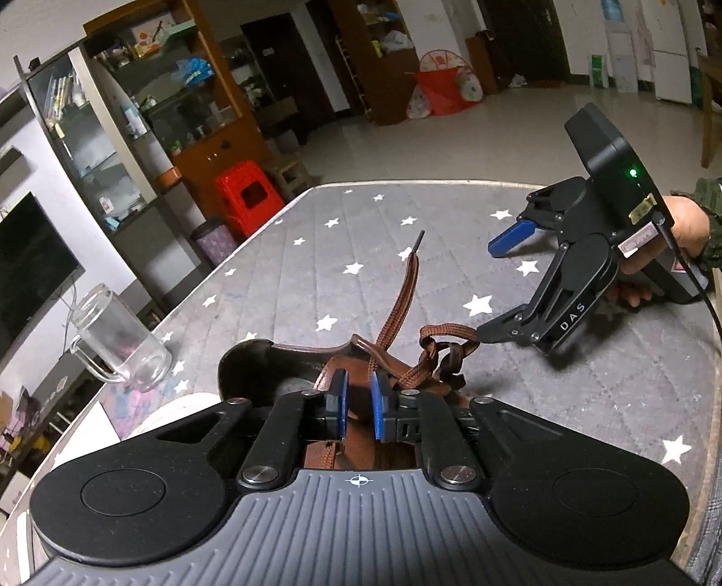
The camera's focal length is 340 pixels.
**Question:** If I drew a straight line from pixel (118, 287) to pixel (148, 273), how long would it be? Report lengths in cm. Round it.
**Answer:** I'd say 26 cm.

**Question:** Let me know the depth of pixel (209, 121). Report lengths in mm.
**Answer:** The depth is 2127 mm.

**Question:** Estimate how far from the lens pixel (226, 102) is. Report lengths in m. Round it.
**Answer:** 2.16 m, roughly.

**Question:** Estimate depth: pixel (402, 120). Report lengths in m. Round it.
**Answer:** About 3.49 m from the camera.

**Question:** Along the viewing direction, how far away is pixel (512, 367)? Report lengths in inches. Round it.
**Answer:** Maybe 9 in.

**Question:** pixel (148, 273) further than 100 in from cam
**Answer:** nope

